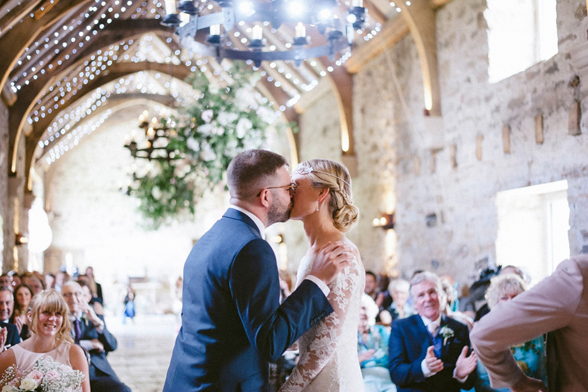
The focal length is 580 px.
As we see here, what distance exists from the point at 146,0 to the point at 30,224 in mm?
5542

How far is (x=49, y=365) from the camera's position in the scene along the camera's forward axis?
267 cm

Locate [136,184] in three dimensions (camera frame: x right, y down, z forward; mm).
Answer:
(-2204, -163, 8188)

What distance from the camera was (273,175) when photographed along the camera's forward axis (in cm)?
180

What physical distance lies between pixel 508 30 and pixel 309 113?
617cm

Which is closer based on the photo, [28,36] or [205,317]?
[205,317]

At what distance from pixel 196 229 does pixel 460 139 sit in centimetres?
1291

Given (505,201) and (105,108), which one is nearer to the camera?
(505,201)

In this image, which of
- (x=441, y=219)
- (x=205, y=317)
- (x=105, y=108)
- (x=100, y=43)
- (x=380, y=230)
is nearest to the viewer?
(x=205, y=317)

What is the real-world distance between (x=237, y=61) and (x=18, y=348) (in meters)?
3.99

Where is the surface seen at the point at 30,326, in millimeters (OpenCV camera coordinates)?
(-1401, 695, 3107)

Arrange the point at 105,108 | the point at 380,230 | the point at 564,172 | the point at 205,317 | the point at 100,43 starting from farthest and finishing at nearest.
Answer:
the point at 105,108 → the point at 100,43 → the point at 380,230 → the point at 564,172 → the point at 205,317

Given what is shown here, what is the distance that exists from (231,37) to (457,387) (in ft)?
32.7

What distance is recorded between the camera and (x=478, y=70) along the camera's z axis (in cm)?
632

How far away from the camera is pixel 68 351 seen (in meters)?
3.03

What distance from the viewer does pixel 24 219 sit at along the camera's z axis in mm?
11266

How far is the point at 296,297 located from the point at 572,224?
153 inches

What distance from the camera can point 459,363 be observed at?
108 inches

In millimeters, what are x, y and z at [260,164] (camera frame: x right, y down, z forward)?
(-102, -97, 1778)

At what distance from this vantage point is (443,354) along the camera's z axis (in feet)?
9.73

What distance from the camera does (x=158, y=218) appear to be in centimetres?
695

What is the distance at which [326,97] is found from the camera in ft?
36.3

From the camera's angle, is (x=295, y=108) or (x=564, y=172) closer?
(x=564, y=172)
